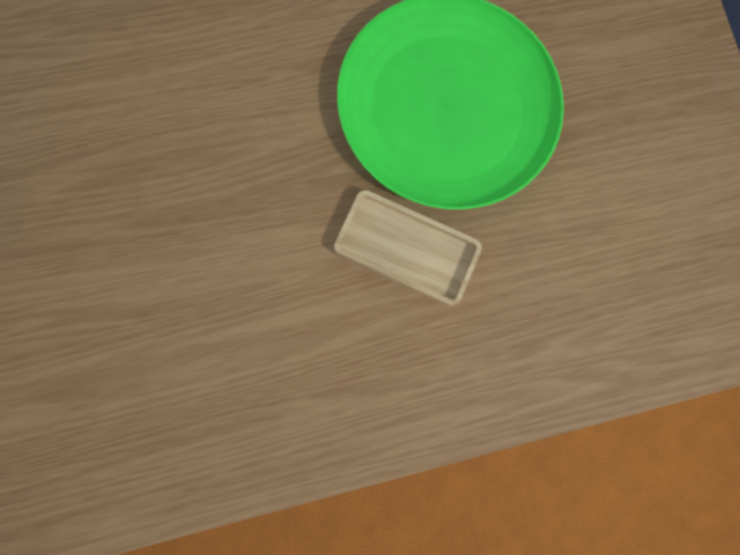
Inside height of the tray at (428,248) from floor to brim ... 0.008 m
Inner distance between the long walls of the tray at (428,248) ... 0.049 m
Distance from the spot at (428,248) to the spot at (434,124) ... 0.107 m
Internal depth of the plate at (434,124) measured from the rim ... 0.015 m
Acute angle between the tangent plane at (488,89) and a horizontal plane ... 0°
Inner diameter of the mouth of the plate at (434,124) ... 0.183 m
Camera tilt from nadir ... 9°
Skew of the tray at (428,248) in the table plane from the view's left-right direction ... 24°
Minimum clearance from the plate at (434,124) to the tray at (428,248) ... 0.007 m
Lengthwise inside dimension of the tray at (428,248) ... 0.100 m
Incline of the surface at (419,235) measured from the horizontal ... 0°
